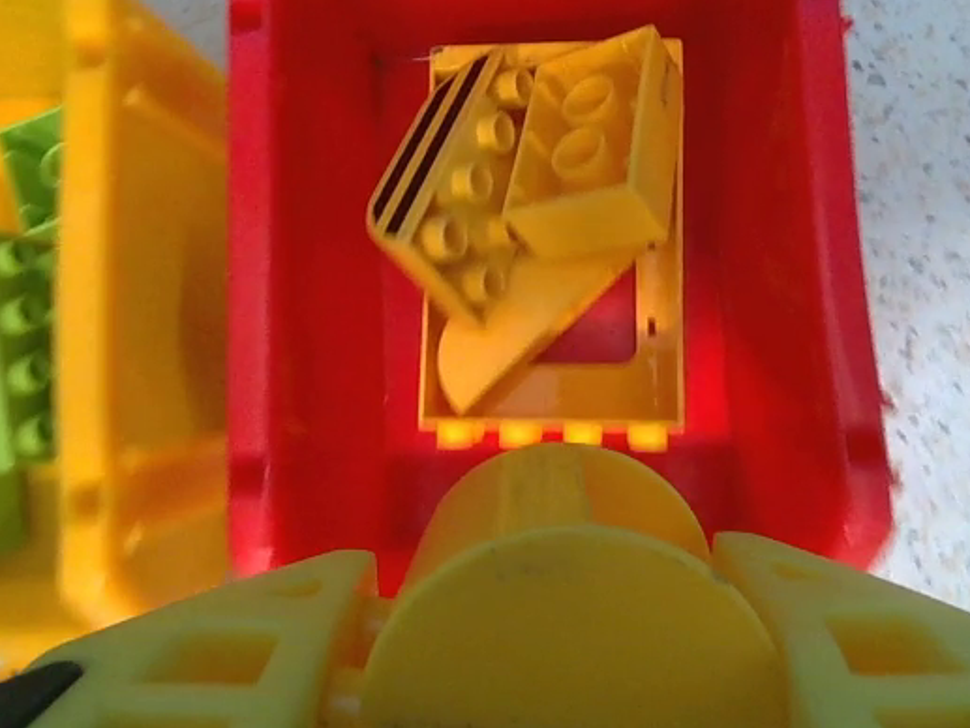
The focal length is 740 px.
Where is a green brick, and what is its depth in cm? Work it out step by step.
Position in the image: (30, 145)
Edge pixels: (30, 121), (30, 233)
Apparent size = 233 - 121 = 112 px
Physical size ≈ 3.1 cm
Depth = focal length · physical size / apparent size = 740 · 3.1 / 112 = 20.5 cm
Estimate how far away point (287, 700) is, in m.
0.06
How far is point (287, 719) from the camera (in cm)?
6.1
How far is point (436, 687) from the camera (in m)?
0.07
